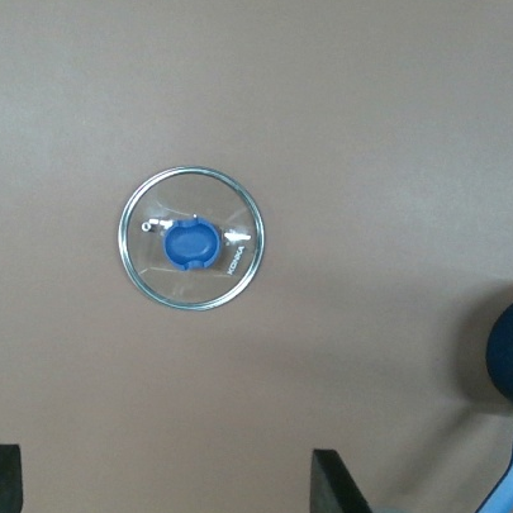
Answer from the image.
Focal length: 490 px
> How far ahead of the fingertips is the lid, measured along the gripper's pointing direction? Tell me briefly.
Close to 0.379 metres.
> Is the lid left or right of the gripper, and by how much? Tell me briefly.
It comes to 0.003 metres to the right.
